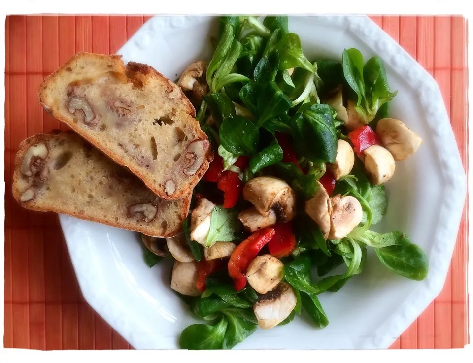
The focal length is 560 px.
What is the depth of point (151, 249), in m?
0.354
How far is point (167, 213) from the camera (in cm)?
33.9
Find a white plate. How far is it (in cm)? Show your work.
Position in the image: (367, 291)
Opposite edges: (81, 288), (456, 146)
Size in pixels = √((456 − 81)² + (288 − 146)²) = 401 px
Physical size ≈ 24.6 cm
Distance = focal length × physical size ÷ size in pixels = 560 × 24.6 ÷ 401 = 34.4 cm
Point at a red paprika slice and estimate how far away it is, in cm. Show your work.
Position in the image: (247, 255)
Opposite edges: (232, 278), (266, 227)
Size in pixels = √((266 − 232)² + (278 − 227)²) = 61 px
Physical size ≈ 3.7 cm
Distance = focal length × physical size ÷ size in pixels = 560 × 3.7 ÷ 61 = 34.0 cm
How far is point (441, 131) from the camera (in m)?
0.336
